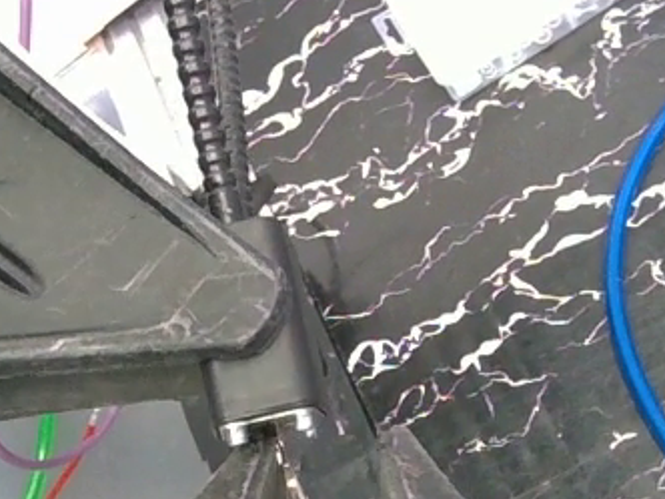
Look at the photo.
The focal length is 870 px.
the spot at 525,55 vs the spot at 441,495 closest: The spot at 441,495
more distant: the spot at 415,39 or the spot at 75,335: The spot at 415,39
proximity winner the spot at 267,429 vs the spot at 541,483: The spot at 267,429
